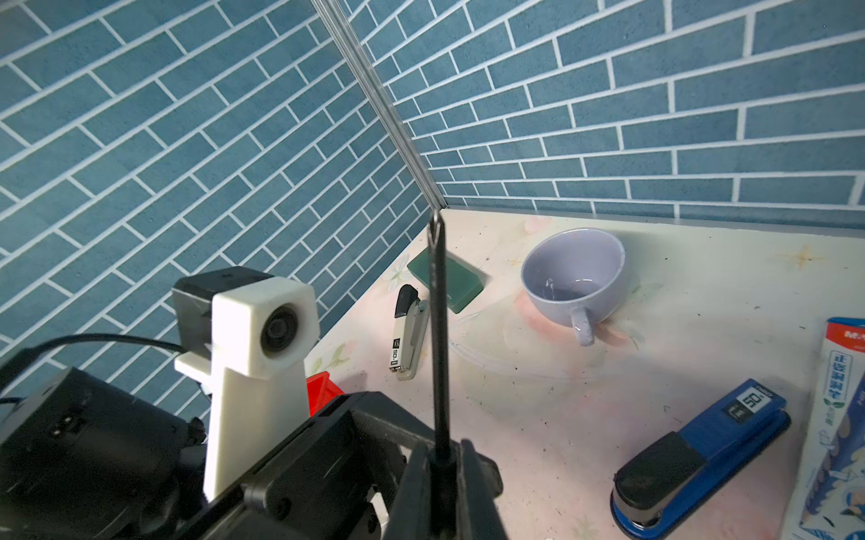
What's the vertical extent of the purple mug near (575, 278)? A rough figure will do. roughly 3 inches
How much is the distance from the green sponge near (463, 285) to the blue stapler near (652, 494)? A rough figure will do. roughly 14 inches
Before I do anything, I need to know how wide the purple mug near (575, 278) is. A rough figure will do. roughly 5 inches
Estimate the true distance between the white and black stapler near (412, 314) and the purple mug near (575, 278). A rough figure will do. roughly 10 inches
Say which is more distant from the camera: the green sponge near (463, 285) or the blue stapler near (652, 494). the green sponge
